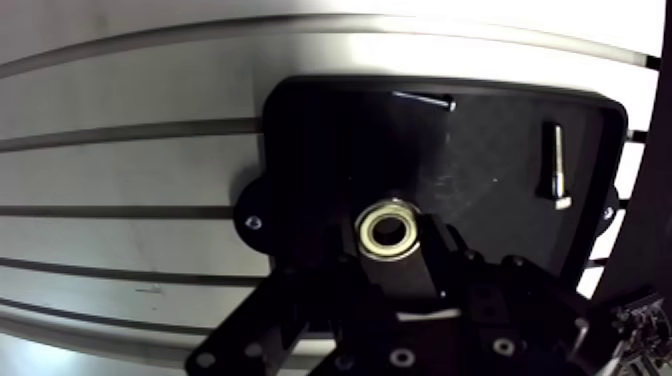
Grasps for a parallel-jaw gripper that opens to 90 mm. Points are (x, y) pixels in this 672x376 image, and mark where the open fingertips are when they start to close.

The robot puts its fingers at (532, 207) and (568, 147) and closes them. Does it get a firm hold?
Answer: No

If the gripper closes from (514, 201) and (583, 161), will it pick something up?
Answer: Yes

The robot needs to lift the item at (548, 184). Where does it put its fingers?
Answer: [[515, 204], [583, 143]]

